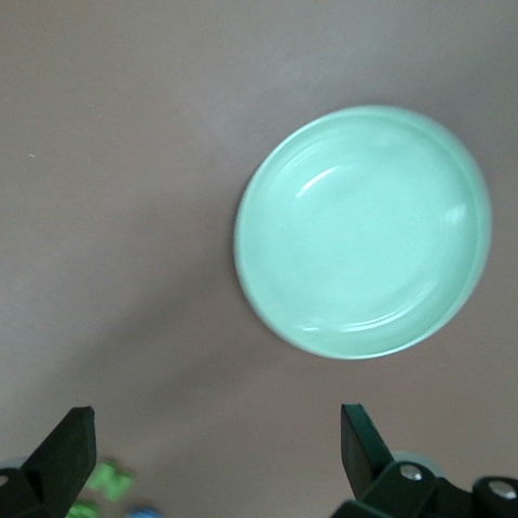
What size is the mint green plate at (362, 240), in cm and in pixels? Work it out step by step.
True span ≈ 20.5 cm
Edges: (235, 232), (490, 232)
Span in the image = 490 − 235 = 255 px
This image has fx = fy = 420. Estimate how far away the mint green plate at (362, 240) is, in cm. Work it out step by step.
Depth = focal length × true span / span in the image = 420 × 20.5 / 255 = 33.8 cm
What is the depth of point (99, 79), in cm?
32.1
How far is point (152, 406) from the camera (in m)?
0.376
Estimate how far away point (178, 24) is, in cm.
31.5
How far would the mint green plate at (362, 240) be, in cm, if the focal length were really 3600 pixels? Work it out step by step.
Depth = focal length × true span / span in the image = 3600 × 20.5 / 255 = 289.4 cm
